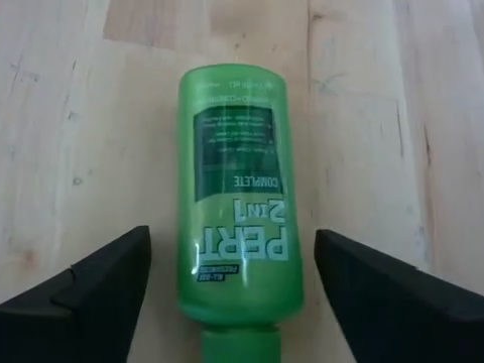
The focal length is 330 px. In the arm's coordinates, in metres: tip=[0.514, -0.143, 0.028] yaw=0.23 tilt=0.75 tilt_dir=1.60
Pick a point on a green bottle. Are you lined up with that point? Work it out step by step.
Green bottle: pixel (240, 203)
Where the gripper would land if lowered vertically: (233, 241)
Error right in the image: about -0.004 m
Error up in the image: about 0.005 m
Image right, in the arm's axes = (cos(yaw), sin(yaw)) = (cos(0.23), sin(0.23)) = (0.974, 0.228)
Image up, in the arm's axes = (-sin(yaw), cos(yaw)) = (-0.228, 0.974)
Move = error right * image right + error up * image up = -0.004 * (0.974, 0.228) + 0.005 * (-0.228, 0.974) = (-0.005, 0.004) m
Goal = tip + move = (0.514, -0.143) + (-0.005, 0.004) = (0.509, -0.139) m
Distance to move = sqrt((-0.005)^2 + 0.004^2) = 0.006 m
Lined up (within 0.02 m)? 0.006 < 0.02, so yes
